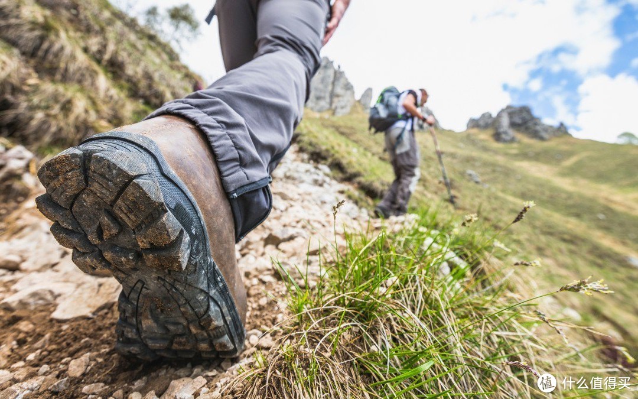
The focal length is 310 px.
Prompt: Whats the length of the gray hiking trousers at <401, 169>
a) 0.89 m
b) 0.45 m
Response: a

